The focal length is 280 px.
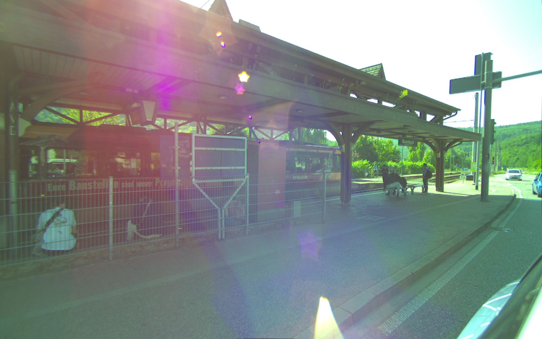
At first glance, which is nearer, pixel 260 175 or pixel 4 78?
pixel 4 78

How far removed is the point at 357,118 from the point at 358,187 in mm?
13564

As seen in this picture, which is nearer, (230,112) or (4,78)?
(4,78)

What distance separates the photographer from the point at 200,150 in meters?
5.17

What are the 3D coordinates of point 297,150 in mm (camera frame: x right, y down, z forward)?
(2195, -1121, 20478)

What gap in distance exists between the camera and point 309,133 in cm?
4182

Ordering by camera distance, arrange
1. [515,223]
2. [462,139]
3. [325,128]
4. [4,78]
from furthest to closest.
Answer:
[462,139] → [325,128] → [515,223] → [4,78]

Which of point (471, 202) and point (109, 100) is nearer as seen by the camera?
point (109, 100)

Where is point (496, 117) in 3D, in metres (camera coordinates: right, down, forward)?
(10.36, -2.13, 12.64)

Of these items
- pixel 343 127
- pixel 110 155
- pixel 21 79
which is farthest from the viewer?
pixel 110 155

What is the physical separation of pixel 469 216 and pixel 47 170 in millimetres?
14950

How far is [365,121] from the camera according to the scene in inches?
406

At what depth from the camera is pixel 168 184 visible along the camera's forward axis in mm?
4752

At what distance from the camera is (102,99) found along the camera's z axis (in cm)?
685

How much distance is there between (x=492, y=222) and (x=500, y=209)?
2313 millimetres

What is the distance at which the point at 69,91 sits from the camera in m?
5.32

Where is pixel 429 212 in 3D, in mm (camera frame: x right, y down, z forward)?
(5195, 1414, 8983)

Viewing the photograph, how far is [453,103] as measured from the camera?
16133mm

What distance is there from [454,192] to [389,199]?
6609 mm

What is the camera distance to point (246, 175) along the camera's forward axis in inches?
227

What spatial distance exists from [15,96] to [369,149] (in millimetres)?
49349

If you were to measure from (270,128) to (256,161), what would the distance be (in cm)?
1938

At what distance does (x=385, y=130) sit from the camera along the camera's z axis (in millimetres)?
13435
